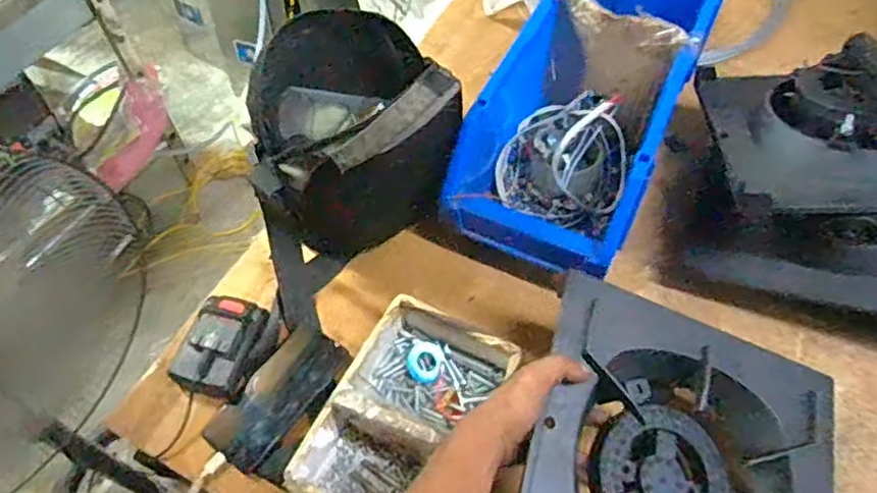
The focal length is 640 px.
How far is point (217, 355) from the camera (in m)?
0.684
